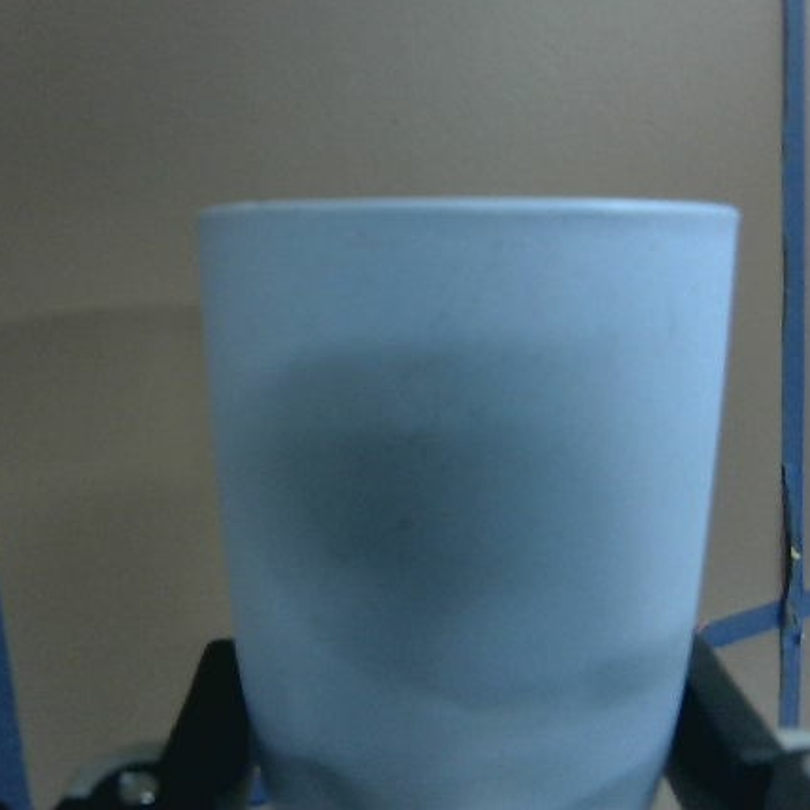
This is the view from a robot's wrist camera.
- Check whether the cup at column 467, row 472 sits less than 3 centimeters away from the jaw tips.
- no
